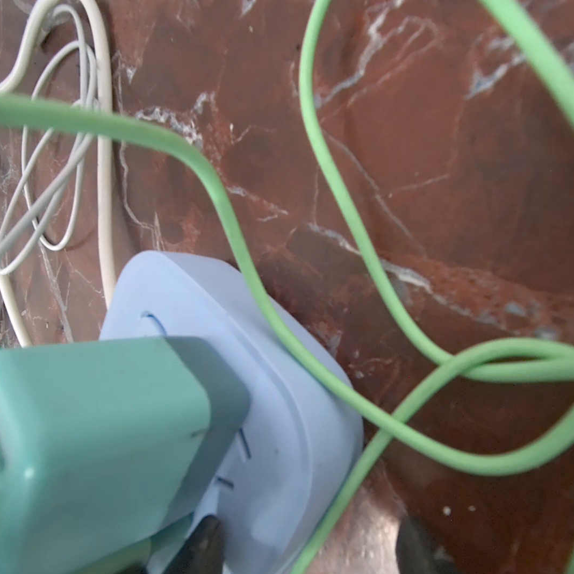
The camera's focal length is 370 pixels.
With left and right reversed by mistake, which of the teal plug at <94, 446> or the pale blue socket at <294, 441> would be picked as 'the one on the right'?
the teal plug
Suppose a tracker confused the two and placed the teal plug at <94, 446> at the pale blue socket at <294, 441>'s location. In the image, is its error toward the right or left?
right
